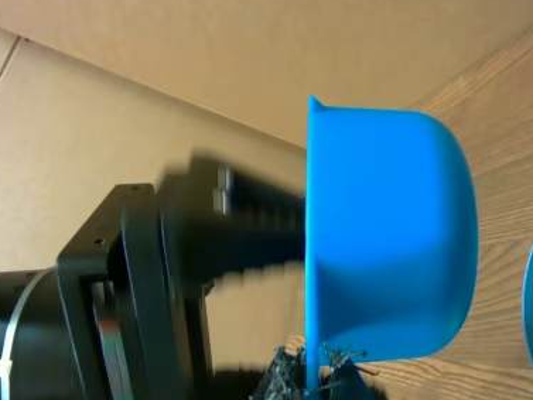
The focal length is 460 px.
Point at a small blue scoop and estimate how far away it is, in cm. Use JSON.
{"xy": [390, 253], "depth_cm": 9.6}
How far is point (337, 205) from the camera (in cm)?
9.6
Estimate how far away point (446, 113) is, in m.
0.632
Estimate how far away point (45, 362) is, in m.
0.133
